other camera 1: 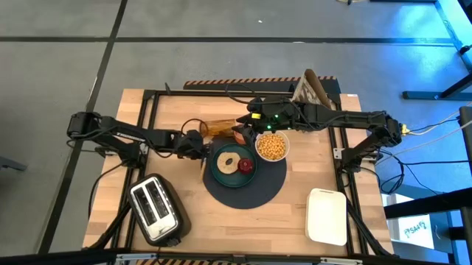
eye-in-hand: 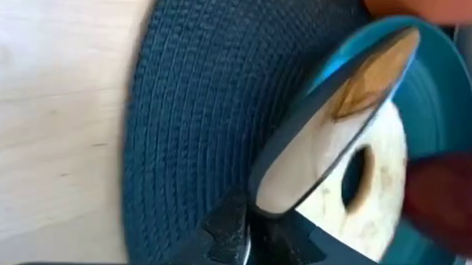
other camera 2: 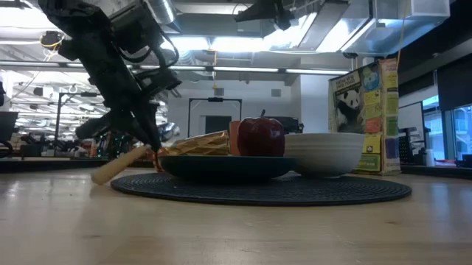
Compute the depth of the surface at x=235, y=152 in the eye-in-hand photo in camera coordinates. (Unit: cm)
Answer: It's 15.4 cm away.
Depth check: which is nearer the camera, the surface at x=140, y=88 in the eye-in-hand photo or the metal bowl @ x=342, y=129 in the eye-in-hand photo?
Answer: The metal bowl @ x=342, y=129 in the eye-in-hand photo is the nearer one.
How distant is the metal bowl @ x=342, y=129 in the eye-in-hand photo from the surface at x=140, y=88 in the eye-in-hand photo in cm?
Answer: My estimate is 8.1 cm.
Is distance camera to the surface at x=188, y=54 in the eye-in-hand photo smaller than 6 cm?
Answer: no
